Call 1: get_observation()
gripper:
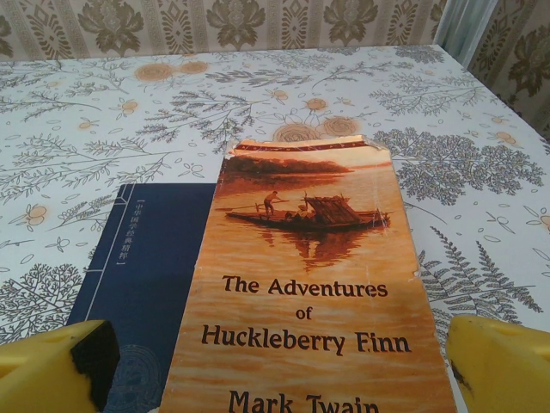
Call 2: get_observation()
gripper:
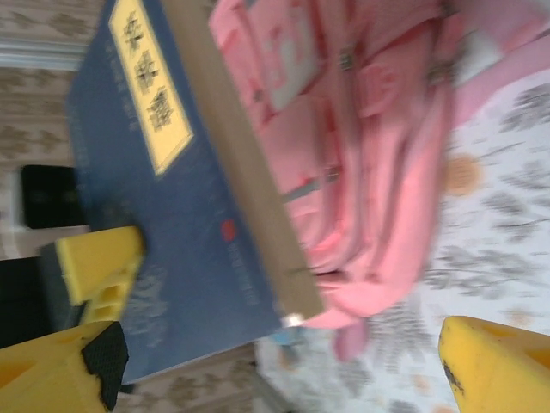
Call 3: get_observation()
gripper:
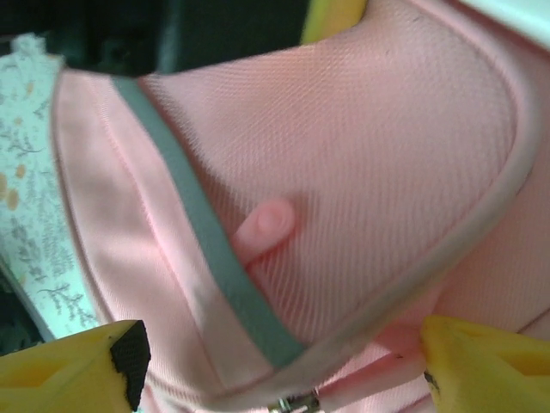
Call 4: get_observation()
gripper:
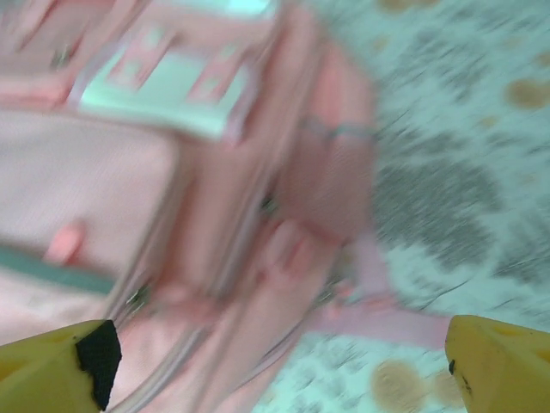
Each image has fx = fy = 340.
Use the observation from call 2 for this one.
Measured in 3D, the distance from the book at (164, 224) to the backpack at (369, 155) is 165 mm.
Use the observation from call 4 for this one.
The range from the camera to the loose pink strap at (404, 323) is 265 mm.
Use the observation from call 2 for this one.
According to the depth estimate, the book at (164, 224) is 146 mm from the camera.
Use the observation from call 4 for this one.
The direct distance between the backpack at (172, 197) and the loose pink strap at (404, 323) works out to 204 mm.
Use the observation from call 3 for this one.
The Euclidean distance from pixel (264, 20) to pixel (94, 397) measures 91 mm.
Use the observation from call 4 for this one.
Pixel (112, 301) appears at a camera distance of 151 mm.
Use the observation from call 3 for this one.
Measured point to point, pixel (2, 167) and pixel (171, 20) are 507 mm apart.
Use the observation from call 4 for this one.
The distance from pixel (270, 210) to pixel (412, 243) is 149 mm.
